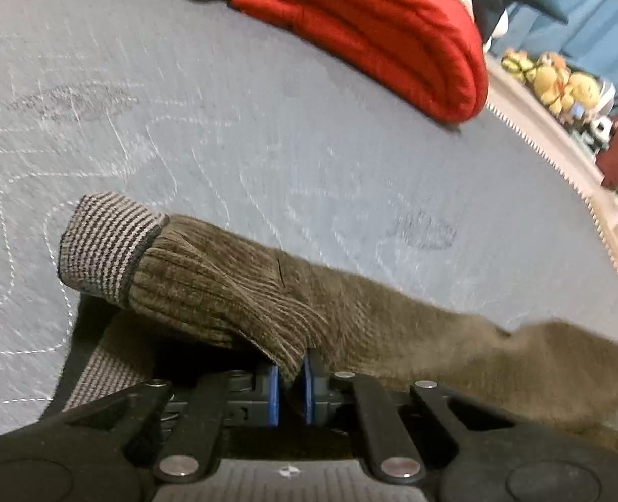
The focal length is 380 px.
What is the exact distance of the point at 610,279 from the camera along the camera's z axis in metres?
0.845

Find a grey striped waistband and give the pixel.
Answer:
(107, 251)

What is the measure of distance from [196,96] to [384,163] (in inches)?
10.34

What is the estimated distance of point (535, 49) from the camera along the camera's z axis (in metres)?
1.370

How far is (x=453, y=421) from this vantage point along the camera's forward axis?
74 millimetres

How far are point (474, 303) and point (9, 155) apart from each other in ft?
1.647

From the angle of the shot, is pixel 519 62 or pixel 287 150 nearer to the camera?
pixel 287 150

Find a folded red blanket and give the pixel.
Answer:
(378, 12)

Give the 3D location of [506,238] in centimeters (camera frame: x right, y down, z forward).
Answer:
(32.9, -2.3, 56.4)

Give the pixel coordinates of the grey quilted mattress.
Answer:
(99, 104)

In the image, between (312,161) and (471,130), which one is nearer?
(312,161)

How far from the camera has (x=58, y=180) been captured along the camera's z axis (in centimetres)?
24.7

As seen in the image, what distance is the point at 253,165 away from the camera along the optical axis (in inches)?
14.42

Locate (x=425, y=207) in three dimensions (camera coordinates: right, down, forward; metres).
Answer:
(0.155, -0.059, 0.484)

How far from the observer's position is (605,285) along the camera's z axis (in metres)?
0.775

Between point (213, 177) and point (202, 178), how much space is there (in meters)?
0.011

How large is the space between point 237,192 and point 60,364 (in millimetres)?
211

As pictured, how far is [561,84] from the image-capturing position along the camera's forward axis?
1.132 metres

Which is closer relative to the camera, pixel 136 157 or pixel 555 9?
pixel 136 157

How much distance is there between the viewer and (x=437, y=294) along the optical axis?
386 millimetres
